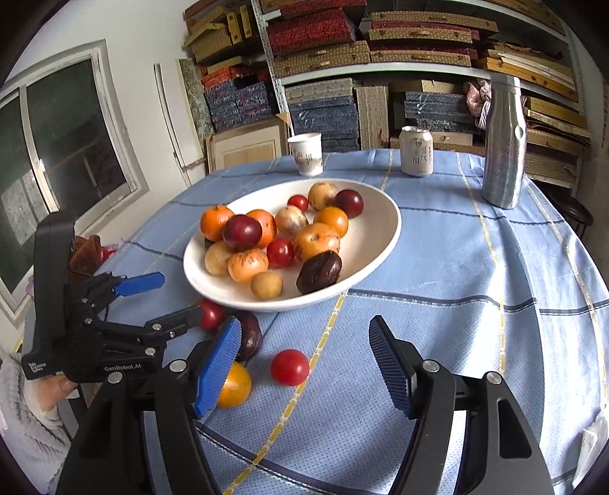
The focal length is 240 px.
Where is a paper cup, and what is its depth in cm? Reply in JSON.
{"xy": [305, 153], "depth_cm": 44.7}
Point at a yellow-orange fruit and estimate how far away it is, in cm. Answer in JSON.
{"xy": [235, 385], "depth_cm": 13.7}
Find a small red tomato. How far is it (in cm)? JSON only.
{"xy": [289, 366], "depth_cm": 14.6}
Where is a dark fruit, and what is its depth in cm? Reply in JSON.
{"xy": [249, 335], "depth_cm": 17.3}
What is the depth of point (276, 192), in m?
0.36
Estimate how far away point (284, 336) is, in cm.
19.0
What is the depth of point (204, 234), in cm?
25.2
